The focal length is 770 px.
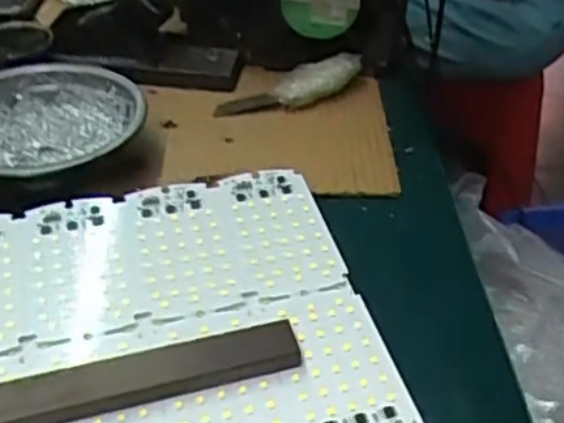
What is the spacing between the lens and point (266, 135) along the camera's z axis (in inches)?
21.36

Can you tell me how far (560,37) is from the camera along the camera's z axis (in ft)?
4.404

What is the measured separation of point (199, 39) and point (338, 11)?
4.71 inches

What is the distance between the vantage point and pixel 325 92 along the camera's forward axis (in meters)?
0.566

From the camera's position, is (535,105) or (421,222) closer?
(421,222)

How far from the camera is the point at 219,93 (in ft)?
1.866

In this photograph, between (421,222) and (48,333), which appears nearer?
(48,333)

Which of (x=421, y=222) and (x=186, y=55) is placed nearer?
(x=421, y=222)

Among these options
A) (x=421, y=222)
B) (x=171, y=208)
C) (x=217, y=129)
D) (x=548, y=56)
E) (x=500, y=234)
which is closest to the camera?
(x=171, y=208)

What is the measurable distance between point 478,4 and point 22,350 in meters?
0.957

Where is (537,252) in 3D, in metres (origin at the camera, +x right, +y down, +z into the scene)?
(0.232, 0.037, 0.695)

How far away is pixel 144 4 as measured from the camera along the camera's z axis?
0.560 metres

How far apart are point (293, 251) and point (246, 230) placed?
0.091 feet

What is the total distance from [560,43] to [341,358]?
119.4 centimetres

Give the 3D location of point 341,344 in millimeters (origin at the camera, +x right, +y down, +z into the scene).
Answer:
(26, 59, 342)

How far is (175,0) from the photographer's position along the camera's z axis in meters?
0.588

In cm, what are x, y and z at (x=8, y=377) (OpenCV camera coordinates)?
(-11.2, 6.8, 32.0)

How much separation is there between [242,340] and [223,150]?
0.221 meters

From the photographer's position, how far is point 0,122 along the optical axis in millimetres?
506

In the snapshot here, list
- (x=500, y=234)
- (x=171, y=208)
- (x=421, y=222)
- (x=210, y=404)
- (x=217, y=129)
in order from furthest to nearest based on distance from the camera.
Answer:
(x=500, y=234), (x=217, y=129), (x=421, y=222), (x=171, y=208), (x=210, y=404)

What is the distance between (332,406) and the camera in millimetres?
317

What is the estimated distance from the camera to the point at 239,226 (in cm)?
39.4

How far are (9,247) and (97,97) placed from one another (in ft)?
0.559
